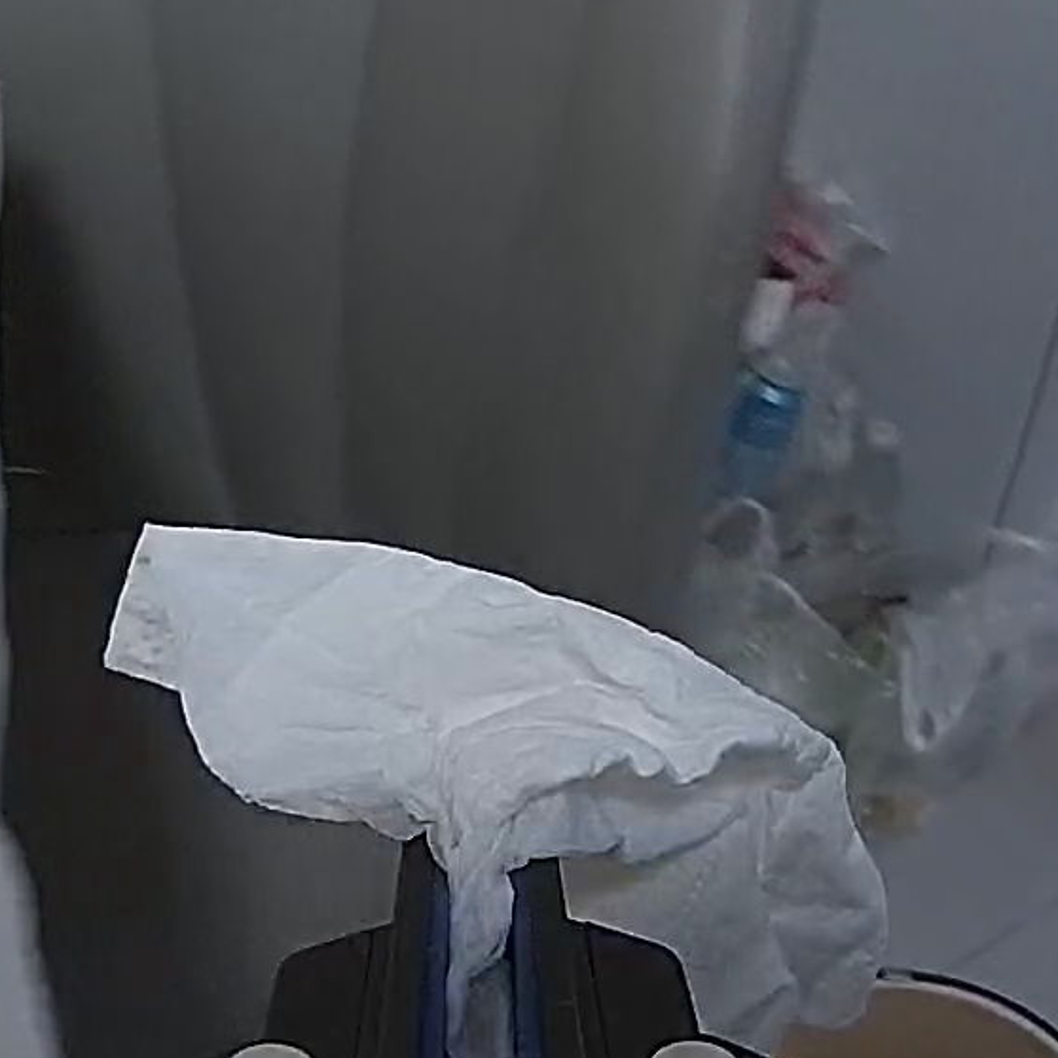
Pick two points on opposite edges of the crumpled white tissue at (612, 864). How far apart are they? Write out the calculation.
Real size ≈ 8.7 cm
Endpoints: (326, 540), (774, 1047)
Apparent size = √((774 − 326)² + (1047 − 540)²) = 677 px
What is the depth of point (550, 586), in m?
0.421
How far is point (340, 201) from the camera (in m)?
0.524
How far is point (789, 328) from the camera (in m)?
0.981
